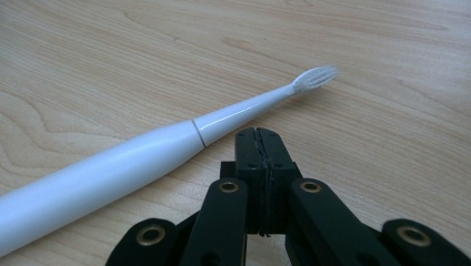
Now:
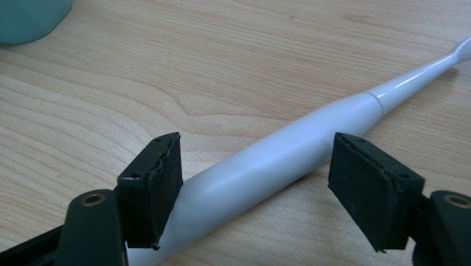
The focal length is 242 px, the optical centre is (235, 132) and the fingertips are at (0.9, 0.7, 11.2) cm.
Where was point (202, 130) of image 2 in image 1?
[54, 147]
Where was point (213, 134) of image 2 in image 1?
[63, 152]
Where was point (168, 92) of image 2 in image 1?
[36, 107]
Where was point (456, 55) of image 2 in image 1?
[291, 87]
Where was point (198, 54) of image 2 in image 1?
[77, 71]
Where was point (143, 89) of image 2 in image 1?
[15, 103]
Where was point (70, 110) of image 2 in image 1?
out of view
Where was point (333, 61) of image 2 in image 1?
[198, 84]
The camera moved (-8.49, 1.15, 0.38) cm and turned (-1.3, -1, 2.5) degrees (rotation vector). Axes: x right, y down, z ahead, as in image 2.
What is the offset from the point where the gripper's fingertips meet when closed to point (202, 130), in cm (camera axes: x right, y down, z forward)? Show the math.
In image 1: (54, 147)
Lens distortion: small
With the camera's turn undone = (54, 147) rotated by (1.3, 1, -2.5) degrees = (61, 149)
Disparity in x = 61 - 202 = -141 px
Pixels from centre = 61 - 235 = -174 px
Depth = (focal length · move right - pixels from centre · move ahead) / disparity = (242 · (-8.49) - (-174) · 0.38) / (-141) = (-2054.58 - (-66.12)) / (-141) = -1988.46 / (-141) = 14.1 cm
Right of the camera = (x - centre x) · depth / focal length = (202 - 235) · 14.1 / 242 = -1.9 cm
Down from the camera = (y - centre y) · depth / focal length = (130 - 132) · 14.1 / 242 = -0.1 cm
From the fingertips = (right, down, depth) - fingertips = (-1.9, -0.1, 14.1) - (0.9, 0.7, 11.2) = (-2.8, -0.8, 2.9) cm
Between the fingers? no
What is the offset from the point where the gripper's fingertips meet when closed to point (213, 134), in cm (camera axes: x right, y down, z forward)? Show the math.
In image 1: (63, 152)
Lens distortion: small
With the camera's turn undone = (63, 152) rotated by (1.3, 1, -2.5) degrees = (71, 154)
Disparity in x = 71 - 213 = -142 px
Pixels from centre = 71 - 235 = -164 px
Depth = (focal length · move right - pixels from centre · move ahead) / disparity = (242 · (-8.49) - (-164) · 0.38) / (-142) = (-2054.58 - (-62.32)) / (-142) = -1992.26 / (-142) = 14.0 cm
Right of the camera = (x - centre x) · depth / focal length = (213 - 235) · 14.0 / 242 = -1.3 cm
Down from the camera = (y - centre y) · depth / focal length = (134 - 132) · 14.0 / 242 = 0.1 cm
From the fingertips = (right, down, depth) - fingertips = (-1.3, 0.1, 14.0) - (0.9, 0.7, 11.2) = (-2.2, -0.6, 2.8) cm
Between the fingers? no
